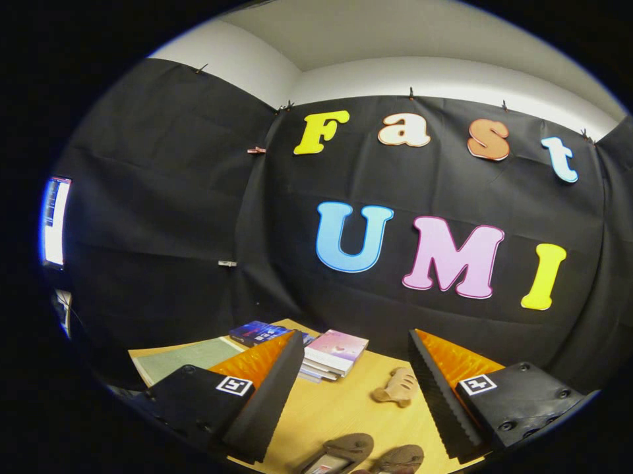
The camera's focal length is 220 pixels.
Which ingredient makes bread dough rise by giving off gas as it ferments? Yeast
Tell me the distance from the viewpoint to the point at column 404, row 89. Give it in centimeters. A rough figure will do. around 94 centimetres
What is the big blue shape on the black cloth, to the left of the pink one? It is a cut-out of the letter U.
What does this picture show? A wide, round view past two gripper jaws shows a wooden-coloured table with several items on it, in front of a black cloth decorated with colourful lettering.
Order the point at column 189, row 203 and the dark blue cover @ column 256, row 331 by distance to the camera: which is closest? the dark blue cover @ column 256, row 331
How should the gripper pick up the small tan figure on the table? Close the jaws gently around its middle and lift it straight up.
